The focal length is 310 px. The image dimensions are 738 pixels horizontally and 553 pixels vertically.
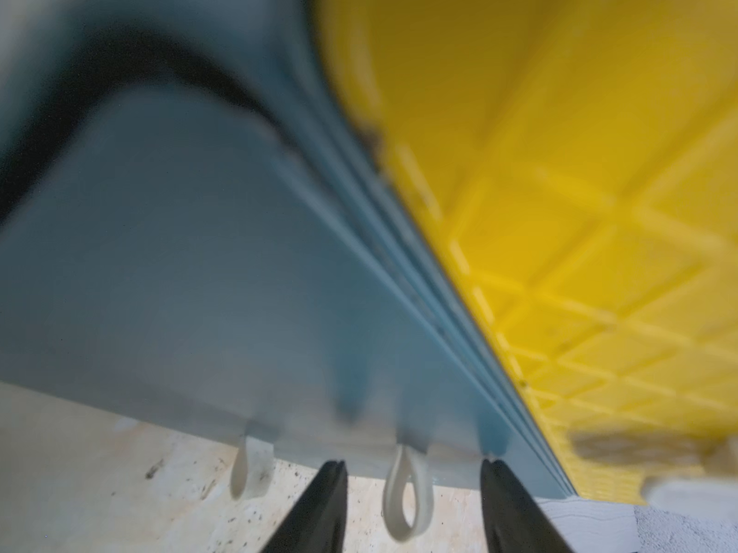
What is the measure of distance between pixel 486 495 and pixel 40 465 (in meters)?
0.15

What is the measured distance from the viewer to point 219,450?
0.16m

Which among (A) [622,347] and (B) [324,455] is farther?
(B) [324,455]

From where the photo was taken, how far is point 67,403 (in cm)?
12.2

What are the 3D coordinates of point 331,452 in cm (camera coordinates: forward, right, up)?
(14.0, -1.6, -7.5)

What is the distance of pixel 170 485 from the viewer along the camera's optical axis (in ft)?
0.46

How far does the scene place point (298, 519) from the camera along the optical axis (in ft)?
0.22

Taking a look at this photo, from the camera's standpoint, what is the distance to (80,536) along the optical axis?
0.12 m

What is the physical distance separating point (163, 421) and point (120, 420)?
0.047 feet

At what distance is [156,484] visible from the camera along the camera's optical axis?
0.14 meters

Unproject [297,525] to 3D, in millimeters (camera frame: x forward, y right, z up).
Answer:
(66, -15, -49)

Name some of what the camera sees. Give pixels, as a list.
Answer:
- white loop handle (405, 493)

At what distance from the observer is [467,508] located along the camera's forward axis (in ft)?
1.33

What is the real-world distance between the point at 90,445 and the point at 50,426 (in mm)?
14

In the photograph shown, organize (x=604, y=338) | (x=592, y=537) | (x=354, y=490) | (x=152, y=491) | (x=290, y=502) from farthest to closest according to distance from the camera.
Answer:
(x=592, y=537), (x=354, y=490), (x=290, y=502), (x=152, y=491), (x=604, y=338)

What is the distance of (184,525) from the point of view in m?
0.14

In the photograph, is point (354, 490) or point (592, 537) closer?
point (354, 490)

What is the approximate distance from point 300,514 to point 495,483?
48 millimetres
